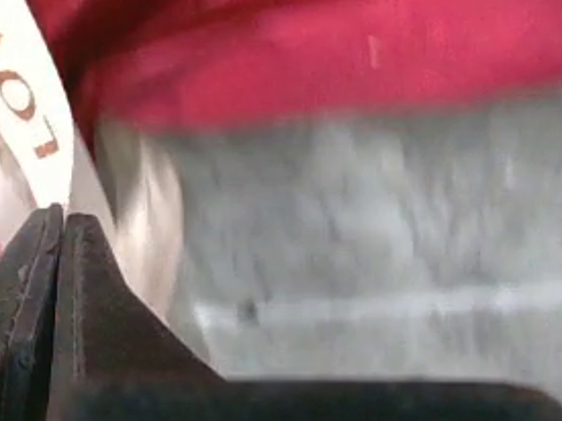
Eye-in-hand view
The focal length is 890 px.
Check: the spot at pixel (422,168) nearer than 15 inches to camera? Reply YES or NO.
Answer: YES.
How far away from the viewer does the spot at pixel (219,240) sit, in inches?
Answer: 9.3 inches.
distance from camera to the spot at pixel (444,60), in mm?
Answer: 177 millimetres.
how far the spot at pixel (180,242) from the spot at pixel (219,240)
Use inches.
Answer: 0.9 inches.
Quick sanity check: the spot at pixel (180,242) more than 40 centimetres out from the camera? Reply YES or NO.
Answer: NO.
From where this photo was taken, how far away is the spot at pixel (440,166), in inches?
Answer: 9.5 inches.
